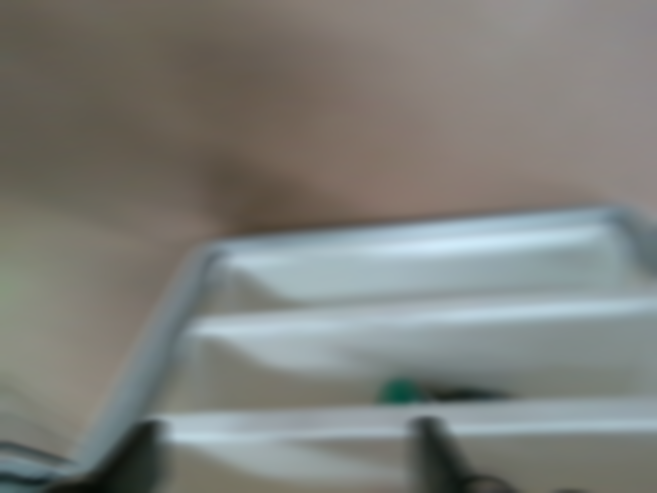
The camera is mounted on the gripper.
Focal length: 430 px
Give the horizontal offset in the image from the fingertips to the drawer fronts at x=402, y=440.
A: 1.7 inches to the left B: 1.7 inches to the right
B
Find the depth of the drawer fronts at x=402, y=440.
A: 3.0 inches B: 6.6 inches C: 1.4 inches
B
